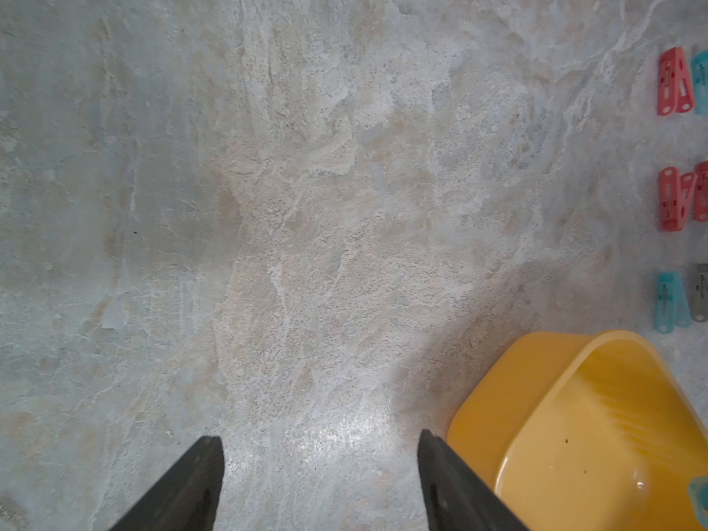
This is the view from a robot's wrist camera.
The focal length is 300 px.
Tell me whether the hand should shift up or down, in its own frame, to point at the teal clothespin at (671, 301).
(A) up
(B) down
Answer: (B) down
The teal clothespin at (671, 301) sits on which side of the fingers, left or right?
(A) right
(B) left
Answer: (A) right
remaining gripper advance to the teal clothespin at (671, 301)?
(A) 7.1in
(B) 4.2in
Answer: (A) 7.1in
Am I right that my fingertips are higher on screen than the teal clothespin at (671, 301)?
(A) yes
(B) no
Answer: (B) no
